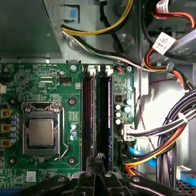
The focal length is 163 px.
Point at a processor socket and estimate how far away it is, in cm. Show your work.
Position in the image: (41, 133)
Opposite edges: (41, 119), (41, 145)
Span in the image = 145 - 119 = 26 px
Real span ~ 3.3 cm
Distance = focal length * real span / span in the image = 163 * 3.3 / 26 = 20.7 cm
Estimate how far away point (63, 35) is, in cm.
21.1
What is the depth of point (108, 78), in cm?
19.2
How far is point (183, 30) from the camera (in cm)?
21.2
